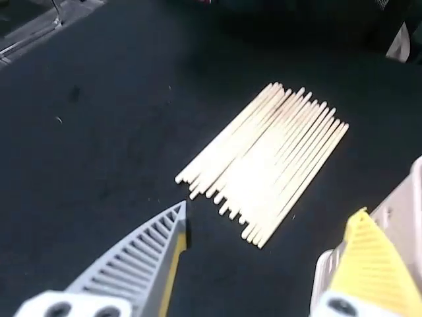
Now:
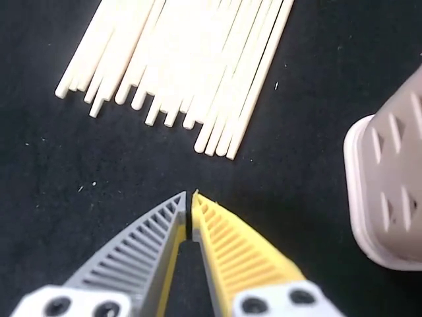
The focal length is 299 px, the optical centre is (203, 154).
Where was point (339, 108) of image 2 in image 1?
[323, 241]
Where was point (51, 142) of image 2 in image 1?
[164, 205]
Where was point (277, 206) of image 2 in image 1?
[278, 283]
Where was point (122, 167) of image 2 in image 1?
[199, 232]
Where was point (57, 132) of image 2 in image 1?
[169, 201]
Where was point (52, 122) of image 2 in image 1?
[168, 194]
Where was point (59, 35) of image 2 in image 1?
[183, 148]
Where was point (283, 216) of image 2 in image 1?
[279, 289]
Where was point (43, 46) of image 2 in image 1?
[174, 151]
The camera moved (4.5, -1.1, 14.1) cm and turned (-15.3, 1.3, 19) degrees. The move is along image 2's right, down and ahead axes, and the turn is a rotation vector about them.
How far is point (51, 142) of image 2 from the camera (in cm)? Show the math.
In image 1: (164, 205)
Lens distortion: small
With the camera's turn undone = (164, 205) rotated by (15.3, -1.3, -19) degrees = (163, 137)
Shift in x = 163 - 51 = 112 px
Pixels from centre = 163 - 203 = -40 px
Depth = (focal length × move right - pixels from centre × move ahead) / shift = (299 × 4.5 - (-40) × 14.1) / 112 = (1345.5 - (-564)) / 112 = 1909.5 / 112 = 17.0 cm
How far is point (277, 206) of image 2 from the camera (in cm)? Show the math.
In image 1: (278, 283)
Lens distortion: small
With the camera's turn undone = (278, 283) rotated by (15.3, -1.3, -19) degrees = (289, 170)
Shift in y = 170 - 206 = -36 px
Pixels from centre = 170 - 154 = 16 px
Depth = (focal length × move down - pixels from centre × move ahead) / shift = (299 × (-1.1) - 16 × 14.1) / (-36) = (-328.9 - 225.6) / (-36) = -554.5 / (-36) = 15.4 cm
